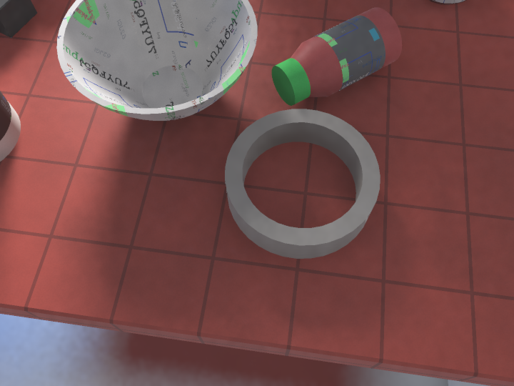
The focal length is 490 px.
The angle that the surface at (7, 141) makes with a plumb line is 0°.
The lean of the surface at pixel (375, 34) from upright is 64°.
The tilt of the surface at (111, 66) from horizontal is 54°.
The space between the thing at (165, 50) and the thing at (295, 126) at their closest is 2.6 centimetres.
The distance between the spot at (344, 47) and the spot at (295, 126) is 6.3 centimetres.
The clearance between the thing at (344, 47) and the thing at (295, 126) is 0.9 centimetres.
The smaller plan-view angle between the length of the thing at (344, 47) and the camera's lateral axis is 32°.
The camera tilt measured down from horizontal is 64°.
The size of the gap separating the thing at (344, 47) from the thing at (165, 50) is 2.3 centimetres.
